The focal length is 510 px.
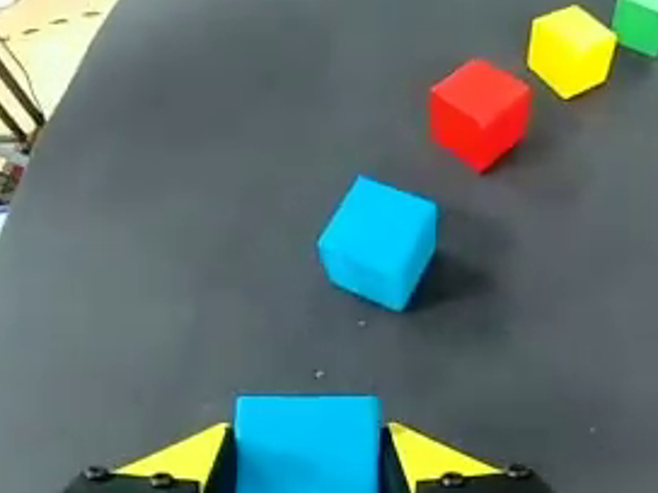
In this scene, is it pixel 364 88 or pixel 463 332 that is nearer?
pixel 463 332

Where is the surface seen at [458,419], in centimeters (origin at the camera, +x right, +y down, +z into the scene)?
(4.3, 5.8, 16.0)

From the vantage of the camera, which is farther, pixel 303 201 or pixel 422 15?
pixel 422 15

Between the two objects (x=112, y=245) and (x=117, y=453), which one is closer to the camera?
(x=117, y=453)

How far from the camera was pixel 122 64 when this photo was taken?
29.1 centimetres

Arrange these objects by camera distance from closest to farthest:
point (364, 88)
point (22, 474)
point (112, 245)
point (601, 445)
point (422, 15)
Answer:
point (601, 445), point (22, 474), point (112, 245), point (364, 88), point (422, 15)

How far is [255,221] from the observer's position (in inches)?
8.36

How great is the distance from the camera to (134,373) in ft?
0.610

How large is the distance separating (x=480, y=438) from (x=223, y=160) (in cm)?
16.3

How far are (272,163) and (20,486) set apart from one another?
0.595 ft

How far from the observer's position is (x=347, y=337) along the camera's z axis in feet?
0.595

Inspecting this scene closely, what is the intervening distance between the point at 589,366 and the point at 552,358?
14 mm

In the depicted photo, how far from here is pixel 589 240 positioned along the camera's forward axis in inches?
7.24

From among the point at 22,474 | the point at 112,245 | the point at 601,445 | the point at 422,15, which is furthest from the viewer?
the point at 422,15

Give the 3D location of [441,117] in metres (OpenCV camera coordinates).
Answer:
(0.046, -0.053, 0.203)

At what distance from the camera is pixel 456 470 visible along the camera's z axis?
0.078m

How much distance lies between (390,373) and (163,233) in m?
0.116

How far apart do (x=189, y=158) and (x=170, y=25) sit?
0.128 m

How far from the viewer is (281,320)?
0.618 ft

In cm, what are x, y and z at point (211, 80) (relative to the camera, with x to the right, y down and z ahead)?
(-6.4, -9.1, 26.4)

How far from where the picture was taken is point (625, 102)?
8.49 inches

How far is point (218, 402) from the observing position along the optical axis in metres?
0.176

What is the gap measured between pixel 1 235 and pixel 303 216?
0.168 metres
